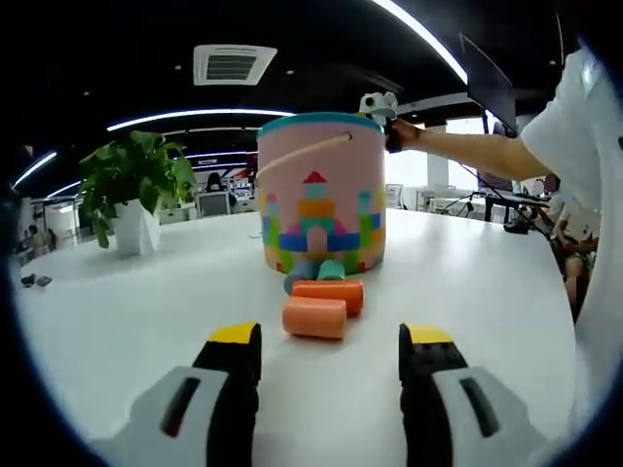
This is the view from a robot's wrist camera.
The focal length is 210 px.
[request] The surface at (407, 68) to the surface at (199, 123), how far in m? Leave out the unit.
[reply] 4.56
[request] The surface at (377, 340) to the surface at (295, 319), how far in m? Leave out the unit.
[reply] 0.06
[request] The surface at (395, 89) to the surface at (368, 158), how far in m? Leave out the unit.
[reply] 4.01
